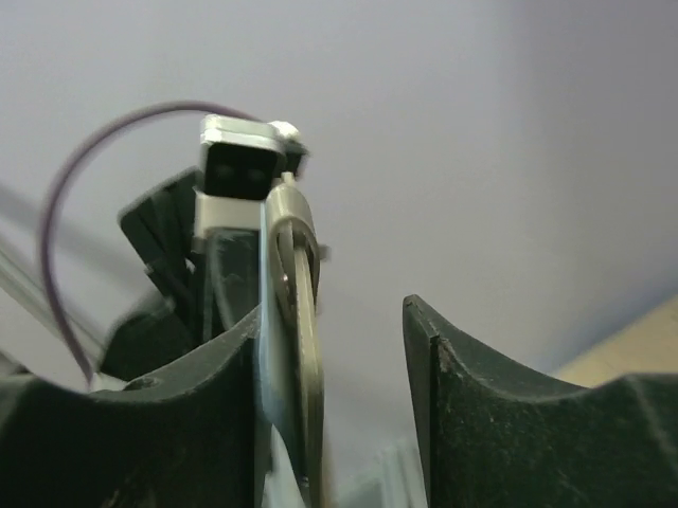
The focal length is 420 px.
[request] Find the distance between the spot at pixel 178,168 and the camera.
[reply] About 56.5 centimeters.
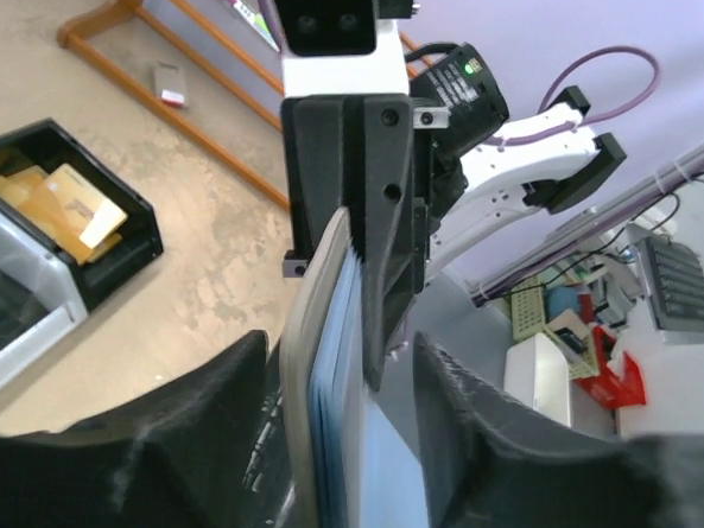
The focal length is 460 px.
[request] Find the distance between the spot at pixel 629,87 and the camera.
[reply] About 70.7 centimeters.
